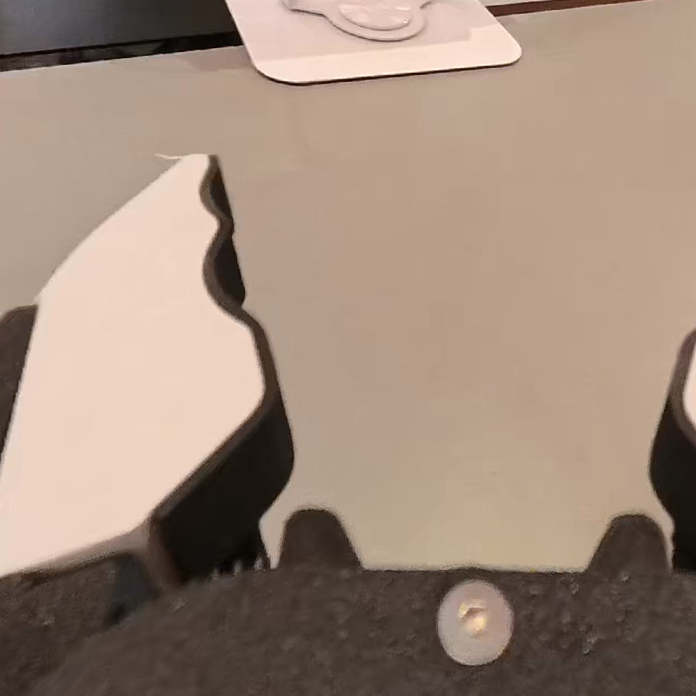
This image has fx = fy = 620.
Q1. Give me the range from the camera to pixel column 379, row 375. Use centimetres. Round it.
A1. I'd estimate 31 centimetres.

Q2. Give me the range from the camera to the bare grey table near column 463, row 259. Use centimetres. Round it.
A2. I'd estimate 35 centimetres.

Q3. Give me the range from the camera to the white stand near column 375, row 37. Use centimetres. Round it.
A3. I'd estimate 46 centimetres.

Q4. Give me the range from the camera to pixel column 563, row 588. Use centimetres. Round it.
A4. I'd estimate 6 centimetres.

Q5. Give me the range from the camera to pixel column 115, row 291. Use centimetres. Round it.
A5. I'd estimate 9 centimetres.

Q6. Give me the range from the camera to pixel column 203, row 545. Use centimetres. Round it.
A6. I'd estimate 8 centimetres.

